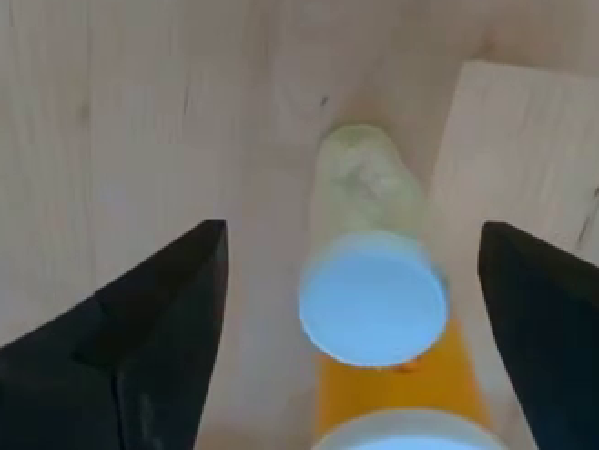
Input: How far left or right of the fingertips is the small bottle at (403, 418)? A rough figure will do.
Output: Roughly 10 millimetres right.
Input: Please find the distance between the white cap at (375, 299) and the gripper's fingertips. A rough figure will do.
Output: roughly 12 millimetres
